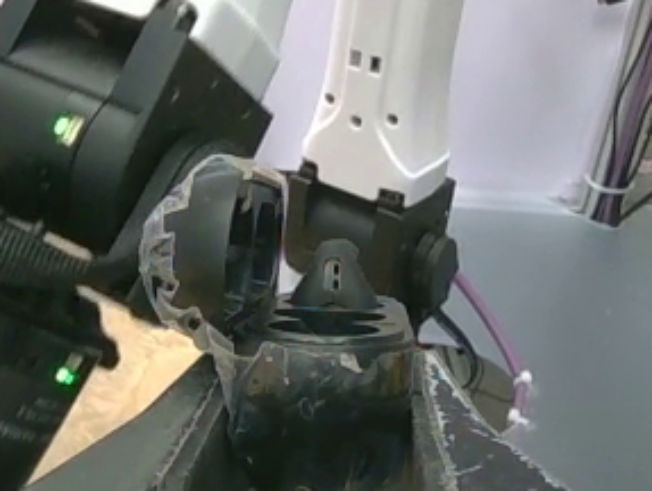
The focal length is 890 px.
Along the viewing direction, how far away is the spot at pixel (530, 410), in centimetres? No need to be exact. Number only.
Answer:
54
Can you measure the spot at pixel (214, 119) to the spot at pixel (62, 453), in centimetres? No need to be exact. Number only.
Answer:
28
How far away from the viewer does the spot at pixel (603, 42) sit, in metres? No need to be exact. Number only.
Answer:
0.74
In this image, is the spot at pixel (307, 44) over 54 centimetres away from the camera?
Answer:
yes
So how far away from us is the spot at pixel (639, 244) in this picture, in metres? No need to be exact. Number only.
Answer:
0.76
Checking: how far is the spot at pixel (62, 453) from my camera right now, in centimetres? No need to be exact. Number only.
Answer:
47
